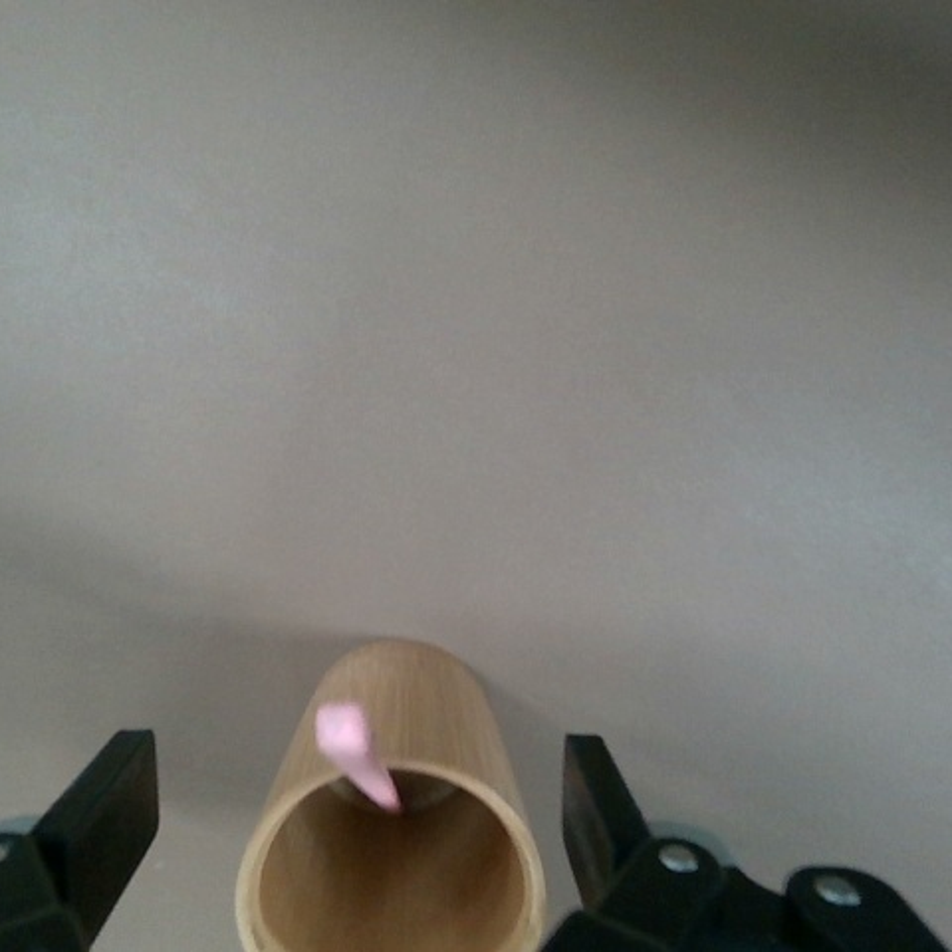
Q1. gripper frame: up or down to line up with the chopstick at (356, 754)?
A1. For pointing at the chopstick at (356, 754), the required vertical shift in the end effector's frame is down.

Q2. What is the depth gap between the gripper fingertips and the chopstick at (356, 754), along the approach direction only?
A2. Along the tool axis, the chopstick at (356, 754) sits beyond the tool tip by 0.043 m.

